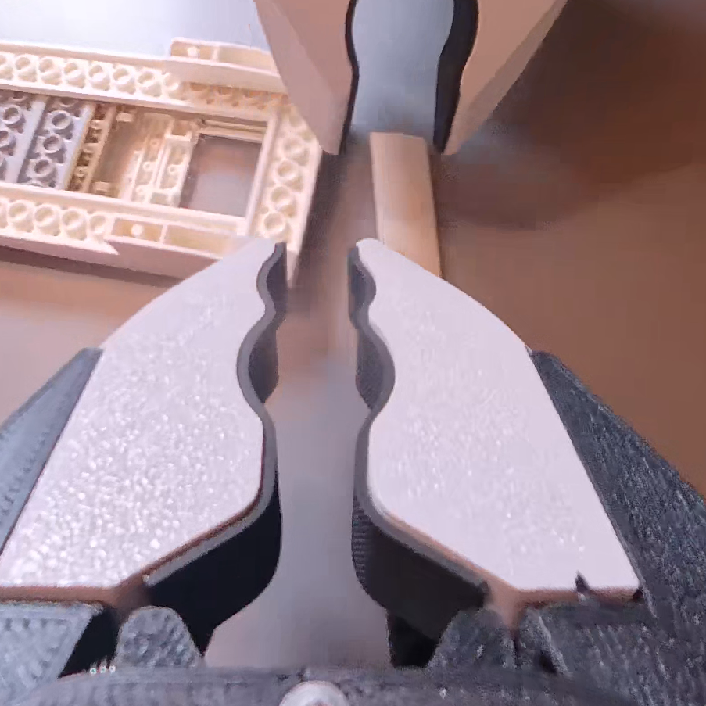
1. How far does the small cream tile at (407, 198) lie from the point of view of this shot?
I'd say 18.0 centimetres.
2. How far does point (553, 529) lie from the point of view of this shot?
I'd say 7.3 centimetres.
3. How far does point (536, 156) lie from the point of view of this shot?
I'd say 18.3 centimetres.
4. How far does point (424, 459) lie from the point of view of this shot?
I'd say 8.0 centimetres.
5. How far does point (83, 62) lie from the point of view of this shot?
I'd say 18.4 centimetres.
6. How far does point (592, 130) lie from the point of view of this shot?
I'd say 18.4 centimetres.
